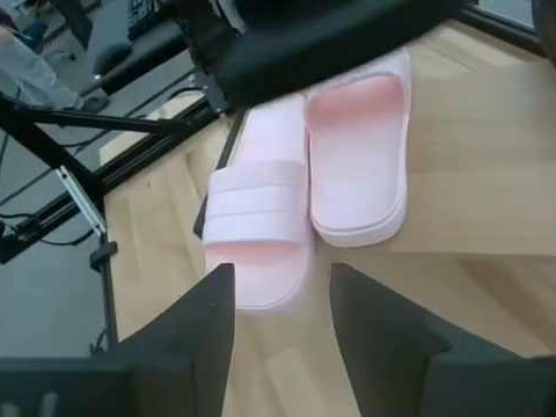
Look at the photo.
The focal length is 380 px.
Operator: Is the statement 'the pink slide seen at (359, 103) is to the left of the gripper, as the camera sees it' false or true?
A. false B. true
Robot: A
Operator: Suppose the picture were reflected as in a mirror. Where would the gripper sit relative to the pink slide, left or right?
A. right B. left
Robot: A
